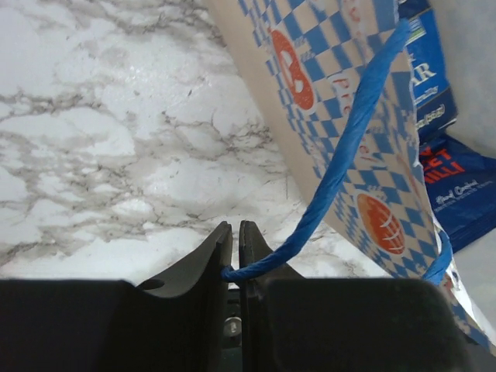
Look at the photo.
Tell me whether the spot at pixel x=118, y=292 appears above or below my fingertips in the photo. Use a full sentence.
The spot at pixel x=118, y=292 appears below the fingertips in the photo.
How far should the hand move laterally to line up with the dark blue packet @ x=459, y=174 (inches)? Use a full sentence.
To line the gripper up with the dark blue packet @ x=459, y=174, it needs to move 7.2 in right.
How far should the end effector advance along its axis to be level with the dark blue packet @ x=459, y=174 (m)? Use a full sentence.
Ignoring sideways offset, the dark blue packet @ x=459, y=174 is ahead of the fingertips along the tool axis by 0.090 m.
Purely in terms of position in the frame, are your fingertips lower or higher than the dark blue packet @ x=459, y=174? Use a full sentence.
The fingertips are lower in the frame.
